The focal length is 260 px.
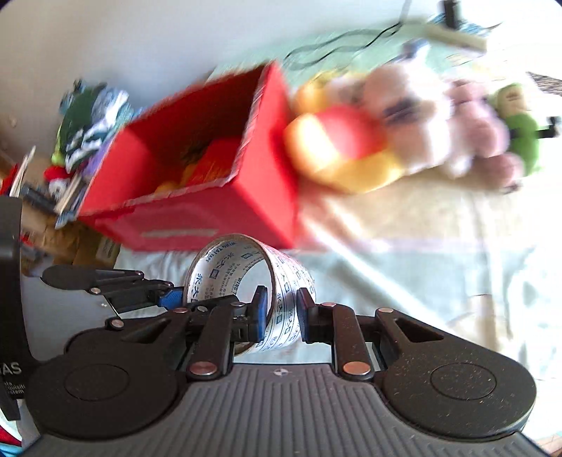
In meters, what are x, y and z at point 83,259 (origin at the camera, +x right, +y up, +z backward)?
(-1.071, -0.165, -1.106)

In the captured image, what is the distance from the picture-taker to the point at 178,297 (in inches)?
7.00

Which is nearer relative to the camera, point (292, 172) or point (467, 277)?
point (467, 277)

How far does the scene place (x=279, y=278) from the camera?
5.27 inches

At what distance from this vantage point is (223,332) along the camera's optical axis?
0.240 ft

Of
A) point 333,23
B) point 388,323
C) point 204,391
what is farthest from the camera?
point 333,23

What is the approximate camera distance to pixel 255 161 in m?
0.22

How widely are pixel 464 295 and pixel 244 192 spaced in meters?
0.23

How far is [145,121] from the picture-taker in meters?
0.37

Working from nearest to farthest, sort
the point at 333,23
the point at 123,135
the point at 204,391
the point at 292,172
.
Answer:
the point at 204,391
the point at 292,172
the point at 123,135
the point at 333,23

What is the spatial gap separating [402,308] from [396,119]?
0.18m

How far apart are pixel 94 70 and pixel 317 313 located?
44.22 inches

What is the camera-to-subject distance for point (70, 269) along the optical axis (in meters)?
0.15

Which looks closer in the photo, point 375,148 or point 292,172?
point 375,148

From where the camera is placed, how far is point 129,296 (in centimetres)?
16.3

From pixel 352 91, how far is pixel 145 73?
80.8cm

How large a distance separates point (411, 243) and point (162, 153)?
446 millimetres

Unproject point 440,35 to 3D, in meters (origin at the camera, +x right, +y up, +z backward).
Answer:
(0.347, 0.424, -0.376)

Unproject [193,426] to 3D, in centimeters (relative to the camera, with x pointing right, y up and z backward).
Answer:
(-1.7, -3.7, -3.7)

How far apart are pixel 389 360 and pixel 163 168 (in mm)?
522

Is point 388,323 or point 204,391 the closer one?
point 204,391

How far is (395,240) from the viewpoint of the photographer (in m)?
0.26

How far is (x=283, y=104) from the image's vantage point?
29.4 cm
